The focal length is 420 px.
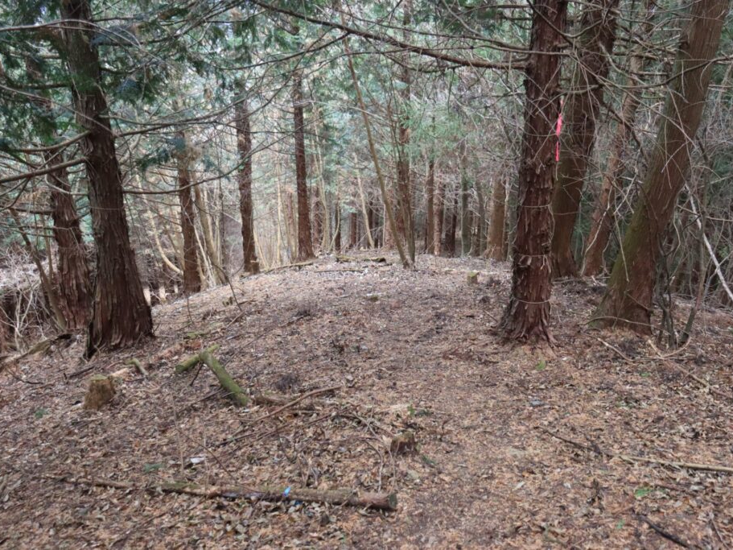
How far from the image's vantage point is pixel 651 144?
216 inches

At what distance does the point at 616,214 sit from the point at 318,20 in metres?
3.52

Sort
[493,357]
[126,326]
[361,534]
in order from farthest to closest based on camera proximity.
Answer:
1. [126,326]
2. [493,357]
3. [361,534]

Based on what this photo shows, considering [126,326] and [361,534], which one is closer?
[361,534]

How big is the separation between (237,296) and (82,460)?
5.18 meters

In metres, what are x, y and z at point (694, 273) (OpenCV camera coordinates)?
(8.66, -0.04, 10.90)

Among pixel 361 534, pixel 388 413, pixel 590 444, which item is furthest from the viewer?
pixel 388 413

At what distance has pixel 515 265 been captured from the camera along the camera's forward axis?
15.3ft

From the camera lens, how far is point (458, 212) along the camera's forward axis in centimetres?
2115

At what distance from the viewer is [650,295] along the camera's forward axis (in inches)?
186

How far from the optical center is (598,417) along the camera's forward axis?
3.54 metres

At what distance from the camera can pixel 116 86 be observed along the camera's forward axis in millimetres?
5669

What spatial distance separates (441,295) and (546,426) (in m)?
3.71

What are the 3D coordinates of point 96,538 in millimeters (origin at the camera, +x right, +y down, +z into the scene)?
(-1802, 1757, 2899)

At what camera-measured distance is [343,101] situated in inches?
429

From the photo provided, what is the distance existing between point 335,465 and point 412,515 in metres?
0.75

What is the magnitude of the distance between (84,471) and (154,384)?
1.45 m

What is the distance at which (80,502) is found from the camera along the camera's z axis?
334cm

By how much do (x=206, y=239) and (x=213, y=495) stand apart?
449 inches

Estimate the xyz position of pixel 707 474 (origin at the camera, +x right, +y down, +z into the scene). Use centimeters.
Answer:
(232, 135, 281)

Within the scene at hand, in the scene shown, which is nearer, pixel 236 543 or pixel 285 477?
pixel 236 543

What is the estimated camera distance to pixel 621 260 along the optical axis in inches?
189

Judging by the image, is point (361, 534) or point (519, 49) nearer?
point (361, 534)
